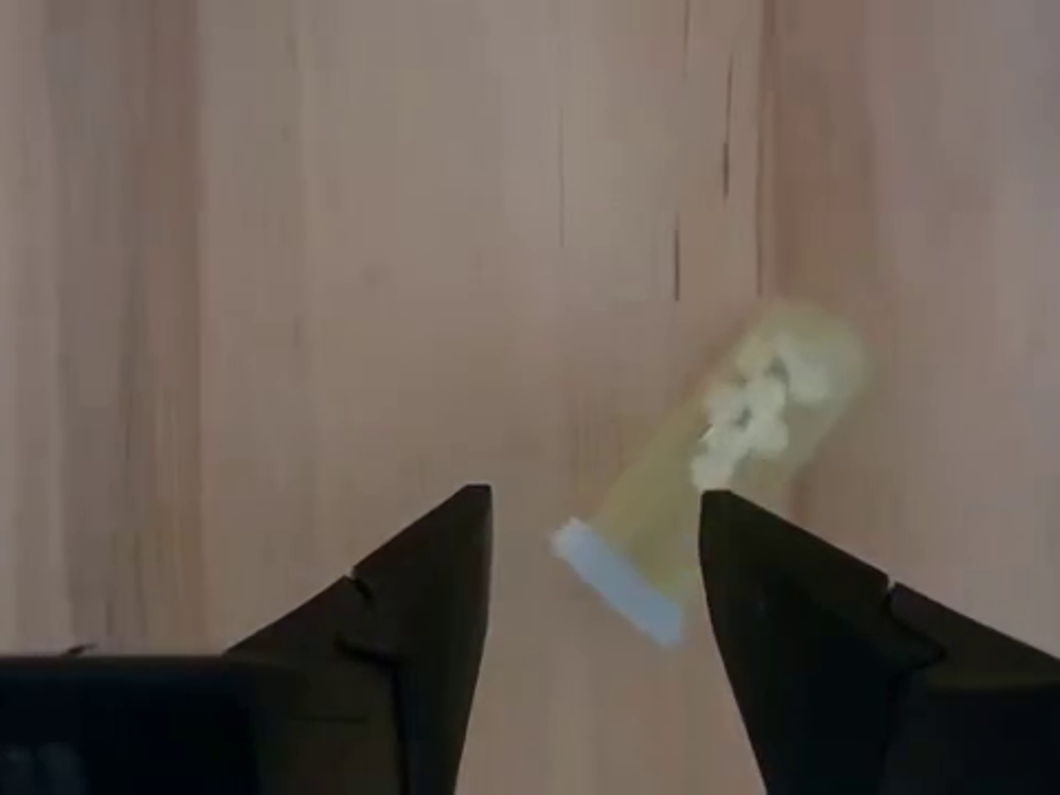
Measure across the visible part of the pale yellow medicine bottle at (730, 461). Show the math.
Actual size ≈ 7.3 cm
Opposite edges: (603, 602), (852, 329)
Apparent size = sqrt((852 - 603)^2 + (602 - 329)^2) = 369 px
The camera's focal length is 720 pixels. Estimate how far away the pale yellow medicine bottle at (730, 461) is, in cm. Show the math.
Depth = focal length * actual size / apparent size = 720 * 7.3 / 369 = 14.2 cm
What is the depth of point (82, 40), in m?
0.131
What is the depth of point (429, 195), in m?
0.135
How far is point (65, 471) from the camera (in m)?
0.131
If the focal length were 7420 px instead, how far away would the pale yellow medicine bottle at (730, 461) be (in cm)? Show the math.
Depth = focal length * actual size / apparent size = 7420 * 7.3 / 369 = 146.8 cm
